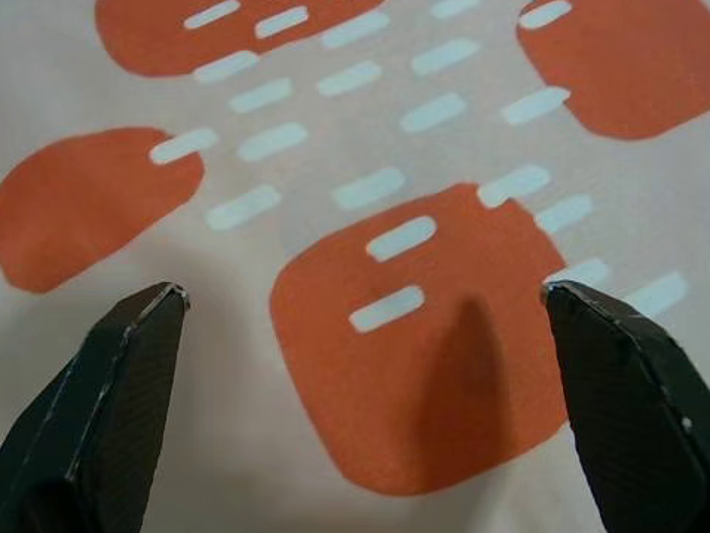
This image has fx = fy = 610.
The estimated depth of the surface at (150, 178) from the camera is fourteen centimetres.
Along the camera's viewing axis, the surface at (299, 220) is fourteen centimetres out.
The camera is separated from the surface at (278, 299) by thirteen centimetres.
